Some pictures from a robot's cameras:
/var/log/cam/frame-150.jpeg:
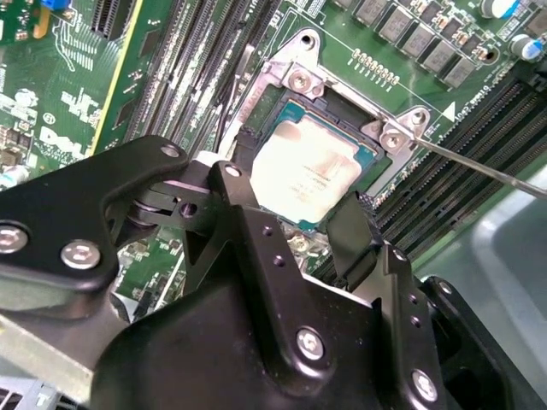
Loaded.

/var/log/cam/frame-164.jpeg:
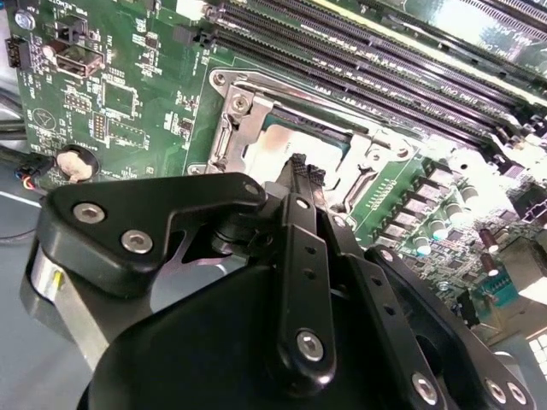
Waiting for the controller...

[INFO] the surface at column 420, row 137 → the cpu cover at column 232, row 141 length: 9.0 centimeters
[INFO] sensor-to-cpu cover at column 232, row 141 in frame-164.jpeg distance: 16.8 centimeters
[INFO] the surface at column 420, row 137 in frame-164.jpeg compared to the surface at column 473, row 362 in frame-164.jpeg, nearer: the surface at column 473, row 362 in frame-164.jpeg
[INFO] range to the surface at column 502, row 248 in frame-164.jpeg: 19.8 centimeters
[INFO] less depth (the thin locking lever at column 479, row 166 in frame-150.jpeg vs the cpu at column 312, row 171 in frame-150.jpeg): the thin locking lever
